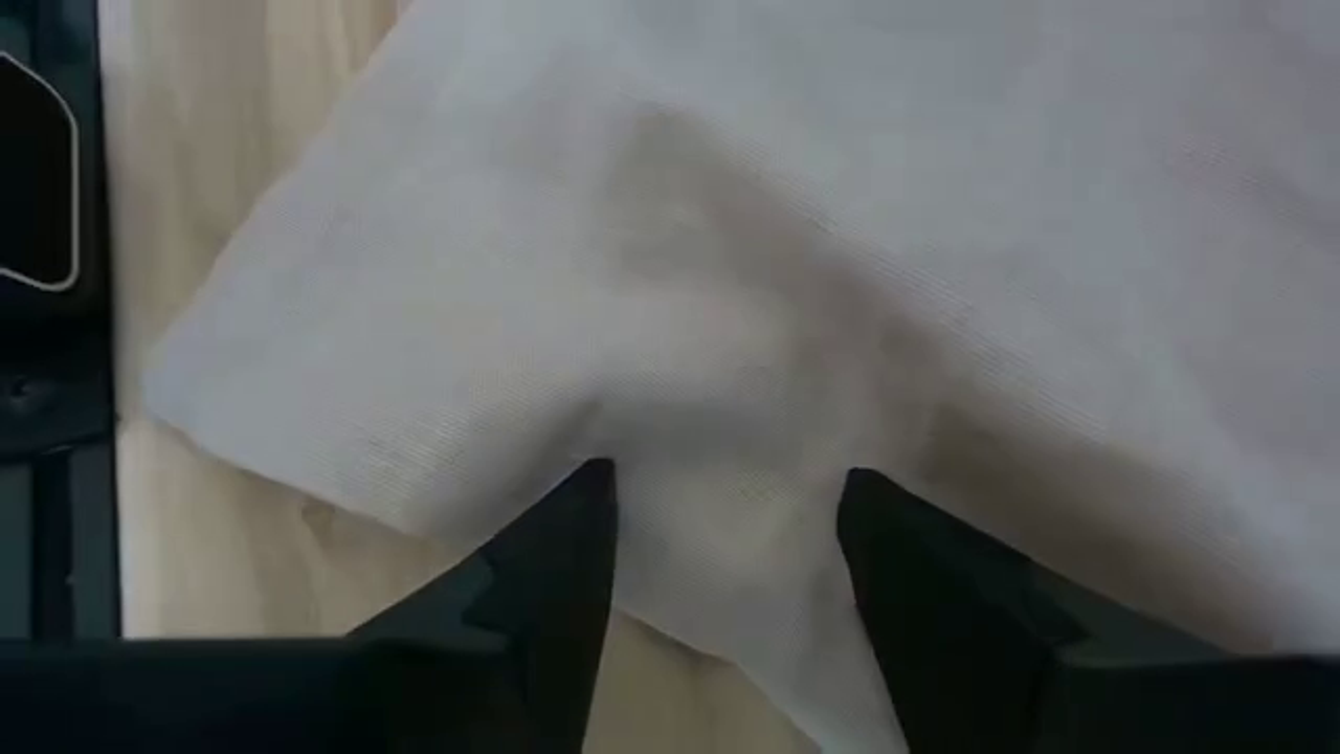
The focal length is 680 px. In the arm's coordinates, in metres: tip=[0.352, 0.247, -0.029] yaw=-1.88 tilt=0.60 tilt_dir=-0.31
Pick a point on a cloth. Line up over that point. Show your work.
Cloth: at (746, 244)
Where the gripper would land: (730, 500)
Error right in the picture ≈ 0.004 m
Error up in the picture ≈ 0.047 m
Picture right, in the arm's axes = (cos(yaw), sin(yaw)) = (cos(-1.88), sin(-1.88)) = (-0.304, -0.953)
Picture up, in the arm's axes = (-sin(yaw), cos(yaw)) = (0.953, -0.304)
Move = error right * picture right + error up * picture up = 0.004 * (-0.304, -0.953) + 0.047 * (0.953, -0.304) = (0.044, -0.018) m
Goal = tip + move = (0.352, 0.247) + (0.044, -0.018) = (0.396, 0.229) m
Length of the move = sqrt(0.044^2 + (-0.018)^2) = 0.048 m
Lined up to begin with (within 0.02 m)? 0.048 >= 0.02, so no
